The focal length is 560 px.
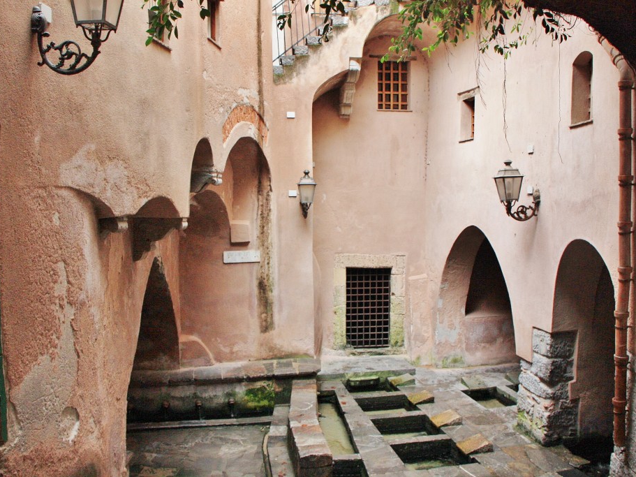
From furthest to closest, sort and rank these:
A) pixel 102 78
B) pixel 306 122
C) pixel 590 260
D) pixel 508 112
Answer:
pixel 306 122
pixel 508 112
pixel 590 260
pixel 102 78

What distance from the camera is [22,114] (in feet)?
10.1

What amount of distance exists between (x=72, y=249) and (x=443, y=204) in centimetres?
737

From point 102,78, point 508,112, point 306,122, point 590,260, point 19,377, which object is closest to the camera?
point 19,377

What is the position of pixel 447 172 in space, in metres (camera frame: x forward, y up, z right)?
(9.75, 1.13, 2.24)

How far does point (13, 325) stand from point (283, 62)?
6.89 m

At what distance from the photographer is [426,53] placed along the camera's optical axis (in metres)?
10.5

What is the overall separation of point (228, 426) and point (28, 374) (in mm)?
5380

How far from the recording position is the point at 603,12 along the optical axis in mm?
3500

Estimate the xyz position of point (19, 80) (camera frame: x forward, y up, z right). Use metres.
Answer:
(3.02, 0.86, -1.62)

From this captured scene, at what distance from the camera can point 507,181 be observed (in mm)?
6750

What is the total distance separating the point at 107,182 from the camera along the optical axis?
12.6 ft

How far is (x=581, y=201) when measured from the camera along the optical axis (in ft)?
19.9

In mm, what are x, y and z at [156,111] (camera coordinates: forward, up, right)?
(4516, 1026, -1302)

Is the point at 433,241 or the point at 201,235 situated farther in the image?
the point at 433,241

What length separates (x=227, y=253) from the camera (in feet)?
28.9

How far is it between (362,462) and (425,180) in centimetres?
582

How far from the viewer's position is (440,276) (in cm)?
1003

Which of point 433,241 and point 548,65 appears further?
point 433,241

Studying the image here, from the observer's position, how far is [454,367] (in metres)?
10.1

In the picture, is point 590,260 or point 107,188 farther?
point 590,260

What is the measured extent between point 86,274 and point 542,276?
17.5 feet

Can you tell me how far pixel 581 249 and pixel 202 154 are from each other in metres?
4.38
